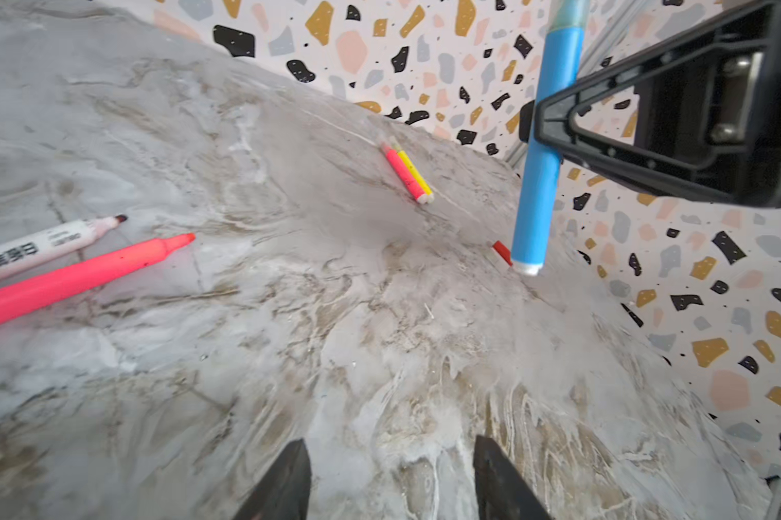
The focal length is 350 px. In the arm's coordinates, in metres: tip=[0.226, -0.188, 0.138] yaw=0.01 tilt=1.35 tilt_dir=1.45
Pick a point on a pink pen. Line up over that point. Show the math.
Pink pen: at (67, 277)
Where the gripper would land: below the picture
Gap right in the picture ≈ -0.139 m
Gap up in the picture ≈ 0.106 m
Picture right, in the arm's axes = (cos(yaw), sin(yaw)) = (cos(0.01), sin(0.01)) = (1.000, 0.010)
Picture up, in the arm's axes = (-sin(yaw), cos(yaw)) = (-0.010, 1.000)
Move = gap right · picture right + gap up · picture up = -0.139 · (1.000, 0.010) + 0.106 · (-0.010, 1.000) = (-0.140, 0.105) m
Goal = tip + move = (0.226, -0.188) + (-0.140, 0.105) = (0.086, -0.083) m
Distance to move = √((-0.140)² + 0.105²) = 0.175 m
Already lined up (within 0.02 m)? 0.175 ≥ 0.02, so no
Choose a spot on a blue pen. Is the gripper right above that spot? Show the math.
Blue pen: at (543, 181)
Where the gripper would land: below the picture
Gap right in the picture ≈ 0.047 m
Gap up in the picture ≈ 0.102 m
Picture right, in the arm's axes = (cos(yaw), sin(yaw)) = (cos(0.01), sin(0.01)) = (1.000, 0.010)
Picture up, in the arm's axes = (-sin(yaw), cos(yaw)) = (-0.010, 1.000)
Move = gap right · picture right + gap up · picture up = 0.047 · (1.000, 0.010) + 0.102 · (-0.010, 1.000) = (0.046, 0.102) m
Goal = tip + move = (0.226, -0.188) + (0.046, 0.102) = (0.272, -0.086) m
Distance to move = √(0.046² + 0.102²) = 0.112 m
Lined up (within 0.02 m)? 0.112 ≥ 0.02, so no
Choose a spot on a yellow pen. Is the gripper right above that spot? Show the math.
Yellow pen: at (415, 174)
Where the gripper would land: below the picture
Gap right in the picture ≈ 0.102 m
Gap up in the picture ≈ 0.418 m
Picture right, in the arm's axes = (cos(yaw), sin(yaw)) = (cos(0.01), sin(0.01)) = (1.000, 0.010)
Picture up, in the arm's axes = (-sin(yaw), cos(yaw)) = (-0.010, 1.000)
Move = gap right · picture right + gap up · picture up = 0.102 · (1.000, 0.010) + 0.418 · (-0.010, 1.000) = (0.098, 0.419) m
Goal = tip + move = (0.226, -0.188) + (0.098, 0.419) = (0.324, 0.231) m
Distance to move = √(0.098² + 0.419²) = 0.430 m
Lined up (within 0.02 m)? 0.430 ≥ 0.02, so no
